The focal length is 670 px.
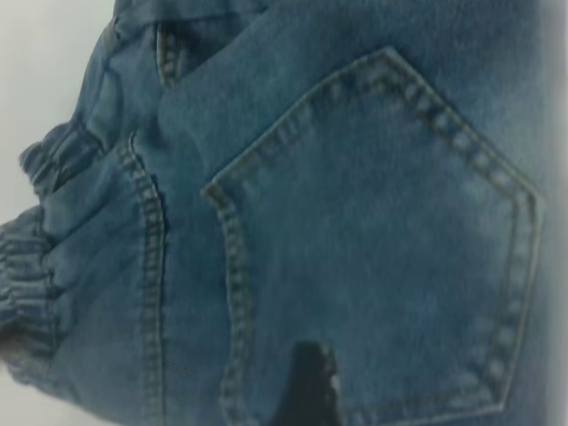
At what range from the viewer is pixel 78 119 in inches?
14.20

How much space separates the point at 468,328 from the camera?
0.242m

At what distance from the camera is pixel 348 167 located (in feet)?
0.849

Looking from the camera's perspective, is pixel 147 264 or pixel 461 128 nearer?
pixel 461 128

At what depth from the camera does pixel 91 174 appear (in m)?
0.339

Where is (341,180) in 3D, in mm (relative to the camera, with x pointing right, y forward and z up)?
(22, 261, 12)

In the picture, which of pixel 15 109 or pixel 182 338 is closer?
pixel 182 338

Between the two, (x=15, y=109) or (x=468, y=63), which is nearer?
(x=468, y=63)

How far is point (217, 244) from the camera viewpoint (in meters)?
0.303

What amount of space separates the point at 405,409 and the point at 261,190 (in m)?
0.103

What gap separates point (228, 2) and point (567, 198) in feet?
0.529

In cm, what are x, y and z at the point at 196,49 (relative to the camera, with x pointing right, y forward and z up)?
(-4.0, 31.0, 7.5)

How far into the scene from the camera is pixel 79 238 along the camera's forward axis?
340 millimetres

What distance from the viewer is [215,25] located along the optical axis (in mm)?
305

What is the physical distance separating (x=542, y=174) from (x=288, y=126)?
96 mm

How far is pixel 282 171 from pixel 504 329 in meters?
0.103

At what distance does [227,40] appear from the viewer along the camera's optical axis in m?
0.301

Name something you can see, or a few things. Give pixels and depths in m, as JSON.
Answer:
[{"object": "pocket", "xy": [388, 256], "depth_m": 0.252}]
